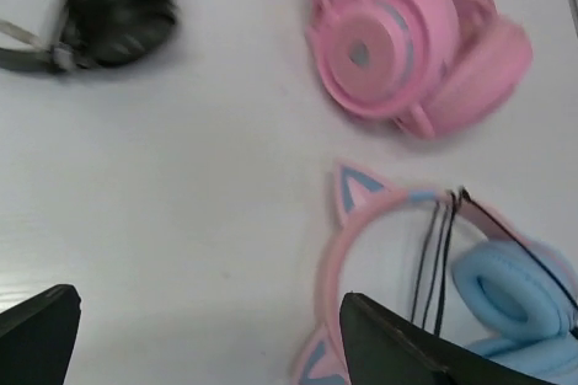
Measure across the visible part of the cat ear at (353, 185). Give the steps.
Physical size ≈ 3.6 cm
Endpoints: (337, 161), (365, 201)
Size in the image = √((365 - 337)² + (201 - 161)²) = 49 px
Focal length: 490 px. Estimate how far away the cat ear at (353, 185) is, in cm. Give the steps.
Distance = focal length × physical size / size in the image = 490 × 3.6 / 49 = 36.0 cm
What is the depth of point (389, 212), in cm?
40.0
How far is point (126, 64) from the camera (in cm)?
35.3
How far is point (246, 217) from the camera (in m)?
0.36
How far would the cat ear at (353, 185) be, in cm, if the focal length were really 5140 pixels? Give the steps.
Distance = focal length × physical size / size in the image = 5140 × 3.6 / 49 = 377.6 cm
